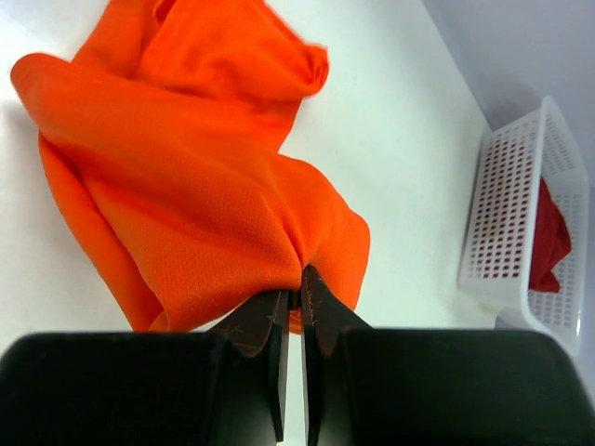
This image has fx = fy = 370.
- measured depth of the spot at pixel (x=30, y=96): 17 centimetres
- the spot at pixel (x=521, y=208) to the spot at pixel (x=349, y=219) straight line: 43 centimetres
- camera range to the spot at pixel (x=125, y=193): 15 centimetres
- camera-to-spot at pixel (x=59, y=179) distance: 17 centimetres
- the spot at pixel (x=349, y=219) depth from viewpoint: 17 centimetres
